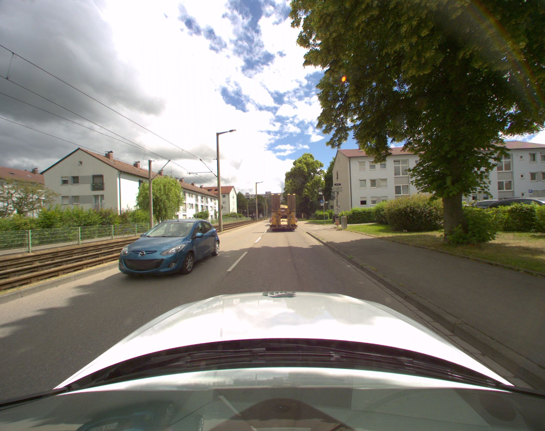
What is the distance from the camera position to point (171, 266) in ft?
17.7

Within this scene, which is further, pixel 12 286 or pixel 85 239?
pixel 85 239

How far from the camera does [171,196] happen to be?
30745 mm

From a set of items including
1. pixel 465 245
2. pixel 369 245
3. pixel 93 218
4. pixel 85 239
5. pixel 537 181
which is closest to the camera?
pixel 465 245

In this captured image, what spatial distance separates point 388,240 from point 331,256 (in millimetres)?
4120

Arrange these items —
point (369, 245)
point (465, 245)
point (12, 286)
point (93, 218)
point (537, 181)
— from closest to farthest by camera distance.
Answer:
1. point (12, 286)
2. point (465, 245)
3. point (369, 245)
4. point (93, 218)
5. point (537, 181)

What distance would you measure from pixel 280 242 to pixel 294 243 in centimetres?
87

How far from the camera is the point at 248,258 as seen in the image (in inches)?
282

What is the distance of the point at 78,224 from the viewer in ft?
49.0

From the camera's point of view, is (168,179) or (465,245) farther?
(168,179)

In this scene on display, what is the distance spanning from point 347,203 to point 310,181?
19042 mm

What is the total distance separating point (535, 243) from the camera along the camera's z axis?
6475 mm

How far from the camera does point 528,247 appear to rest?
19.3ft

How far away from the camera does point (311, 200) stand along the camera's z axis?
5061cm

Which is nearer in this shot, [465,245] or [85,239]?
[465,245]

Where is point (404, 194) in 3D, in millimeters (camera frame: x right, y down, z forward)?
(8636, -1303, 13703)

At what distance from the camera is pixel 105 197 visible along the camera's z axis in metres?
28.8

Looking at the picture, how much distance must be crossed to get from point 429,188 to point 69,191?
41.3 meters

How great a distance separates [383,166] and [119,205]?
3840cm

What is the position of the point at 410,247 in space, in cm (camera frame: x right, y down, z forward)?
(504, 122, 767)

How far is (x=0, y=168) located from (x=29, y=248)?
2238 inches

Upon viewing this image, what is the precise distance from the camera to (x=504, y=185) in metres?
28.8

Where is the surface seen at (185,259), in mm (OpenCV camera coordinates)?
(-2506, 1233, 5609)
